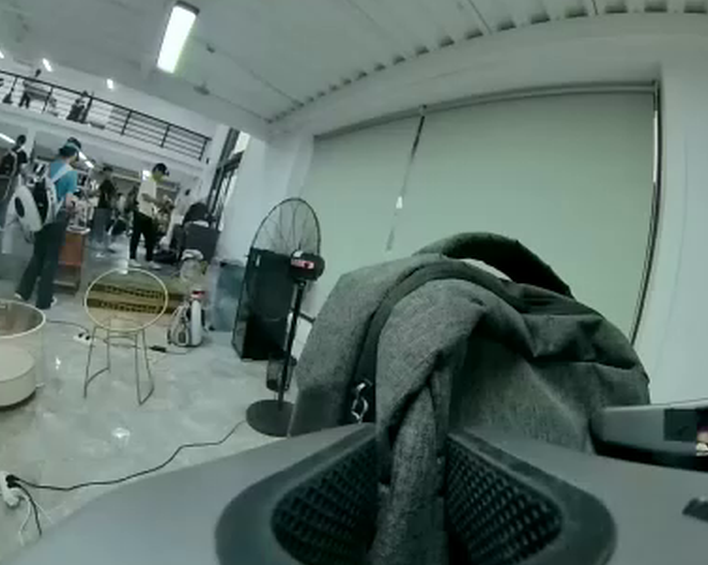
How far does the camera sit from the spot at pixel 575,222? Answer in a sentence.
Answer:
The range from the camera to the spot at pixel 575,222 is 141.0 centimeters.
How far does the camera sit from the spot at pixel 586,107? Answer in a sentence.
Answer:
The range from the camera to the spot at pixel 586,107 is 138.3 centimeters.
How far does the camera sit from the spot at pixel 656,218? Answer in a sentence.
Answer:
The range from the camera to the spot at pixel 656,218 is 103.9 centimeters.
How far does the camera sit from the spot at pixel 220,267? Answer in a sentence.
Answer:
The range from the camera to the spot at pixel 220,267 is 360.7 centimeters.
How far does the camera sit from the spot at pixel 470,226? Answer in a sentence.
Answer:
The range from the camera to the spot at pixel 470,226 is 197.7 centimeters.
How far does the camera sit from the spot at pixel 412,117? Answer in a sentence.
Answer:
The range from the camera to the spot at pixel 412,117 is 263.9 centimeters.
